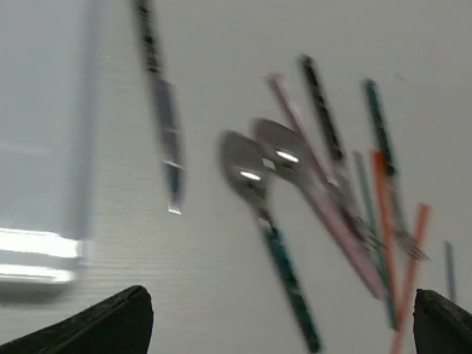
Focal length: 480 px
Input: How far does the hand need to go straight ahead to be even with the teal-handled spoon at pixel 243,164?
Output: Approximately 23.5 cm.
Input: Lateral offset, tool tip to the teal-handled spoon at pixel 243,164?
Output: For the teal-handled spoon at pixel 243,164: 4.4 cm left.
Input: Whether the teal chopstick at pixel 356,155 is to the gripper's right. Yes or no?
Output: Yes
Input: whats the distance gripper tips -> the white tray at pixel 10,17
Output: About 33.4 cm.
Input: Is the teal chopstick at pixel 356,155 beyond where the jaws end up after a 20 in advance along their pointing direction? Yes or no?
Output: No
